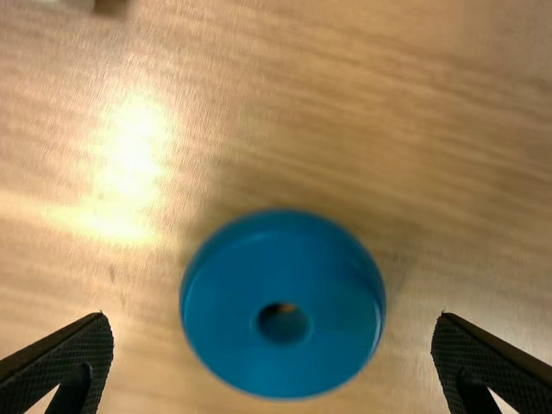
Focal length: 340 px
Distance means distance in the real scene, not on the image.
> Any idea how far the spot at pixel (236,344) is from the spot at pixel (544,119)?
Roughly 0.117 m.
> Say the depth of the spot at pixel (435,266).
0.116 m from the camera.
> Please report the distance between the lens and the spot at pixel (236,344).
It's roughly 0.107 m from the lens.
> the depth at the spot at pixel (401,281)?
The spot at pixel (401,281) sits about 0.119 m away.
